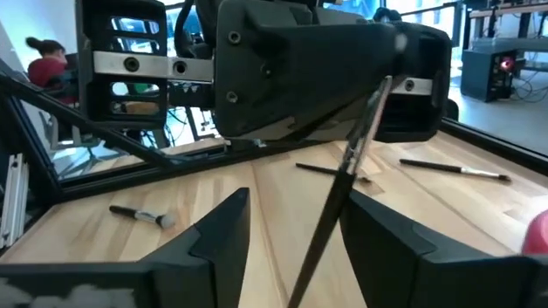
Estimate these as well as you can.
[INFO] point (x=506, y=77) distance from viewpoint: 2.748 m
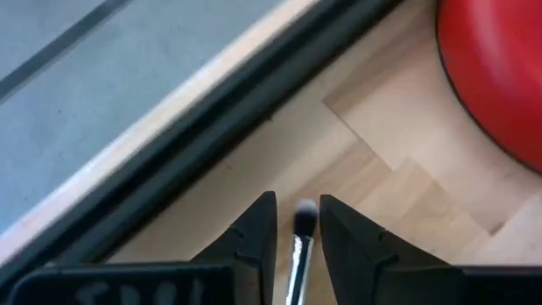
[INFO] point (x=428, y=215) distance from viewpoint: 0.115 m
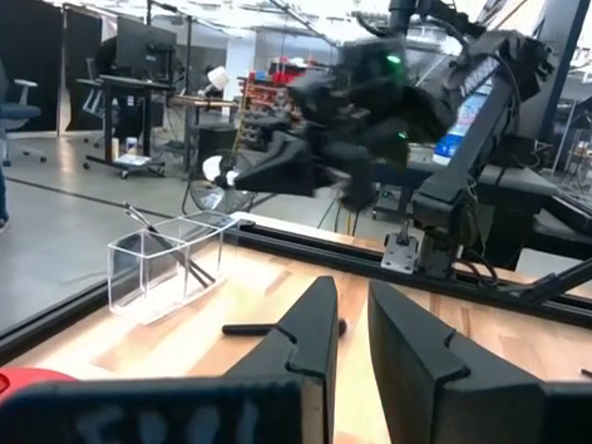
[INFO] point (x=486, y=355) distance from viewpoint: 0.065 m
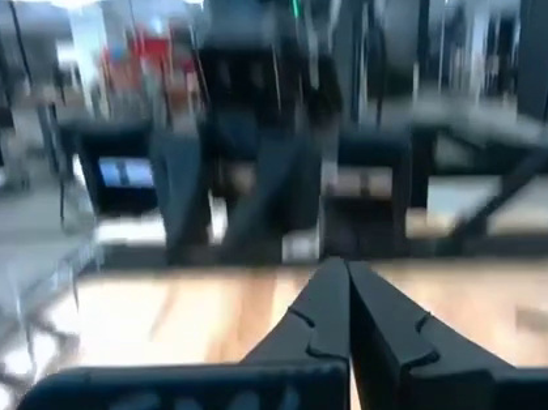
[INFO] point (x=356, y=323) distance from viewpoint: 0.085 m
